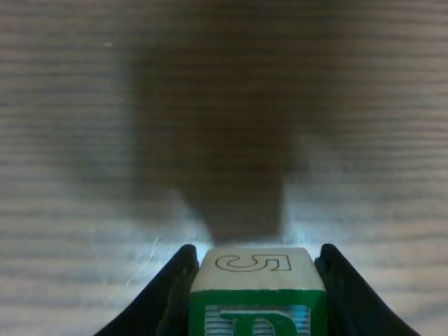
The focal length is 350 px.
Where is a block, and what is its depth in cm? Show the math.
Pixel: (257, 292)
Opposite edges: (190, 291), (324, 291)
Apparent size = 324 − 190 = 134 px
True size ≈ 2.8 cm
Depth = focal length × true size ÷ apparent size = 350 × 2.8 ÷ 134 = 7.3 cm
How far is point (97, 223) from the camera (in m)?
0.120
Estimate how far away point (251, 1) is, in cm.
11.3
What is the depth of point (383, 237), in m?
0.130
